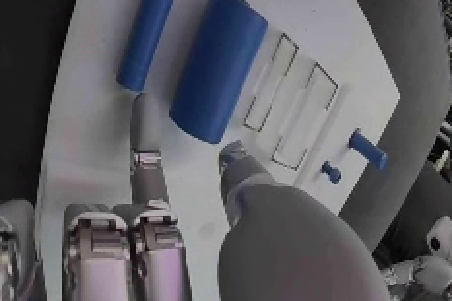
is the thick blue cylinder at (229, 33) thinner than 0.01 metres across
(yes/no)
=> No.
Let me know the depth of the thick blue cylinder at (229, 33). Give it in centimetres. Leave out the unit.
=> 11.5
